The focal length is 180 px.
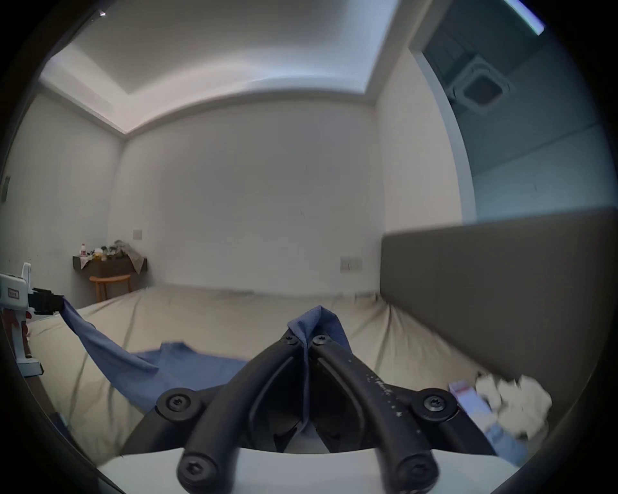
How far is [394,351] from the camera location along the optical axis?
0.582 m

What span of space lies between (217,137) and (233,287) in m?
1.421

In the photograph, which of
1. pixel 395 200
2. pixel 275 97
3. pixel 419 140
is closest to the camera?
pixel 419 140

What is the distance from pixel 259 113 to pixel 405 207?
61.59 inches

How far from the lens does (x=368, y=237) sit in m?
1.446

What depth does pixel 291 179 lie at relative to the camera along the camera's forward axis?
4.698ft

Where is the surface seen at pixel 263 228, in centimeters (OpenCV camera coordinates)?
(-36.7, -15.5, 143.1)

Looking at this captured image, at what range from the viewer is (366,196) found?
4.736 feet

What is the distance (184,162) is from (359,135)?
171.0 cm

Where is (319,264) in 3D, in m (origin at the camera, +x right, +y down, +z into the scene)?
(0.081, 0.135, 1.443)

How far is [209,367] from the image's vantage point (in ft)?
1.511

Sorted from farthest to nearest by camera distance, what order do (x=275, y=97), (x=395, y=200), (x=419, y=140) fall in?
(x=275, y=97) → (x=395, y=200) → (x=419, y=140)

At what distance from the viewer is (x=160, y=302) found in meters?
0.931

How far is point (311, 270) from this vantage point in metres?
1.443

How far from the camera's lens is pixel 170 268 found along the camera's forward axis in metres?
1.419

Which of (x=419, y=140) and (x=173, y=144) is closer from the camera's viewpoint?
(x=419, y=140)

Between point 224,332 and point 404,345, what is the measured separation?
2.554ft

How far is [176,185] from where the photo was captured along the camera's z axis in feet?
4.618

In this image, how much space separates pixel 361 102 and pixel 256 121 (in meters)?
1.069

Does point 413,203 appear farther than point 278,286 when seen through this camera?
No

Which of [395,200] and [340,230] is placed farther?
[340,230]

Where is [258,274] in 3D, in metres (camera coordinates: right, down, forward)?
(-0.413, 0.222, 1.437)

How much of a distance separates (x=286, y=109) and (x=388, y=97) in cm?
95.0
